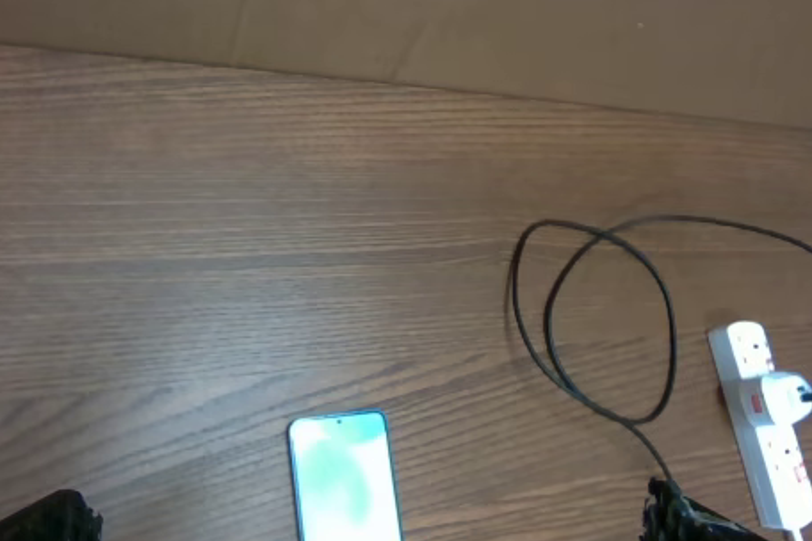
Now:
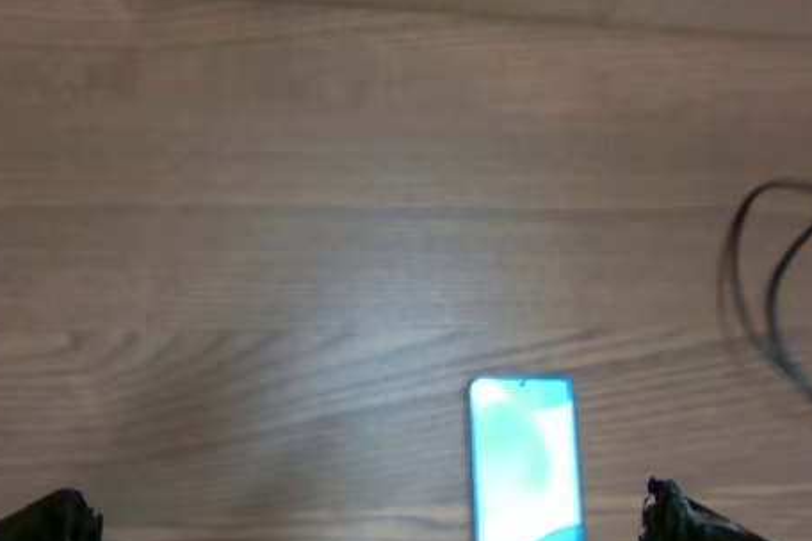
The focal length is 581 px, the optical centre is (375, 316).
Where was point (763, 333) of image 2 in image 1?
[542, 352]
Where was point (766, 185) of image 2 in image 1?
[537, 224]
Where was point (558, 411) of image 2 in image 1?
[374, 442]
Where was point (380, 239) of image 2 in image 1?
[191, 291]
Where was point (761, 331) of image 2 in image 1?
[541, 350]
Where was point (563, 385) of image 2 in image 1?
[377, 417]
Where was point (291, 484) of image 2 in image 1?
out of view
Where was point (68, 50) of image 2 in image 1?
out of view
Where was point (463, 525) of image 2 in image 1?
out of view
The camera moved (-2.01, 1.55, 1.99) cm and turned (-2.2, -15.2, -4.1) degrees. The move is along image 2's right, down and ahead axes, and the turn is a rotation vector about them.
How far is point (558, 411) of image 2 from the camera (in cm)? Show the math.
Match in image 1: (374, 442)
Lens distortion: small
Without the rotation = (374, 442) rotated by (2.2, 15.2, 4.1) degrees = (522, 428)
Shift in x = 522 - 558 = -36 px
Pixels from centre = 522 - 375 = 147 px
Depth = (focal length * move right - pixels from centre * move ahead) / shift = (581 * (-2.01) - 147 * 1.99) / (-36) = (-1167.81 - 292.53) / (-36) = -1460.34 / (-36) = 40.6 cm
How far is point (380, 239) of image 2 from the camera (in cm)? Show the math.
Match in image 1: (191, 291)
Lens distortion: small
Without the rotation = (191, 291) rotated by (2.2, 15.2, 4.1) degrees = (353, 263)
Shift in x = 353 - 380 = -27 px
Pixels from centre = 353 - 375 = -22 px
Depth = (focal length * move right - pixels from centre * move ahead) / shift = (581 * (-2.01) - (-22) * 1.99) / (-27) = (-1167.81 - (-43.78)) / (-27) = -1124.03 / (-27) = 41.6 cm
